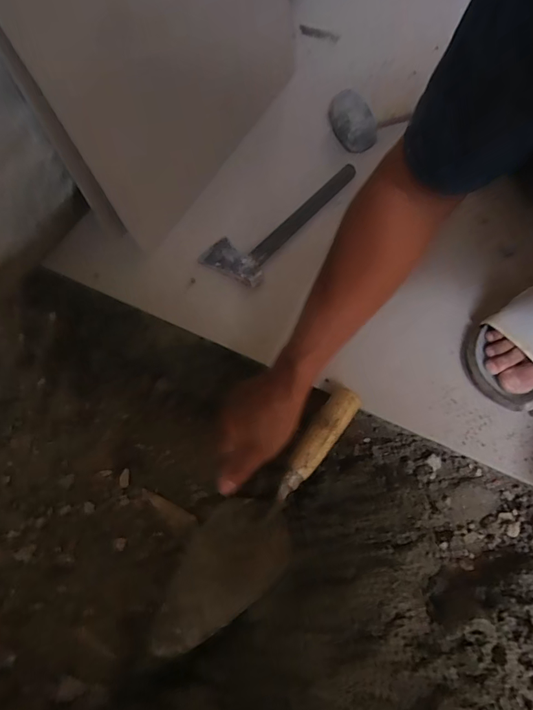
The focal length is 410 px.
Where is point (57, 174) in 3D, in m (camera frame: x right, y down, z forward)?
(-0.263, -0.227, 0.520)

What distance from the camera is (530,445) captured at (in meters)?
0.473

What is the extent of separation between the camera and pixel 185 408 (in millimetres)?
511

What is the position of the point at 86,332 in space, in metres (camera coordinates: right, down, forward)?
(-0.243, -0.030, 0.557)

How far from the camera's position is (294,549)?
42.8cm

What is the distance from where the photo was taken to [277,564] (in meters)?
0.413

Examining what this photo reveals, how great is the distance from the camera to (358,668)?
36.5 centimetres

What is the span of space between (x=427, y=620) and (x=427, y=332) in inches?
12.87

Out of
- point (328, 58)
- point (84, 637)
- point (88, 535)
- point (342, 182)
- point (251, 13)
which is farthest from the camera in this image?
point (251, 13)

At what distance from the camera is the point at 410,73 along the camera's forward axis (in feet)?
2.542

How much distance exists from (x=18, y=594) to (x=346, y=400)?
0.403 m

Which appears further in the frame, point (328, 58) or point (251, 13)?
point (251, 13)

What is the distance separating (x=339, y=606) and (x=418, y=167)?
1.265 ft

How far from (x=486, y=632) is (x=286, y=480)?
8.84 inches

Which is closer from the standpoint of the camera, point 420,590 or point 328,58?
point 420,590

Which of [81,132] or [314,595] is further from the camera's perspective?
[81,132]

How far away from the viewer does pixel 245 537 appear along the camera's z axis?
427 mm

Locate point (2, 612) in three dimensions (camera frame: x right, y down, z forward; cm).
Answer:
(-26.9, 26.3, 42.3)

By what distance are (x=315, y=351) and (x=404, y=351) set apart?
20.6 cm

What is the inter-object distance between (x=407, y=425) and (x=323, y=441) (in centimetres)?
11.4

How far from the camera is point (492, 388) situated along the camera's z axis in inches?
18.79

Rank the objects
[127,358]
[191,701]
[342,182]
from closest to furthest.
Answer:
[191,701] → [127,358] → [342,182]

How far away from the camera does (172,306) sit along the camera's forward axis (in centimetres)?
54.6
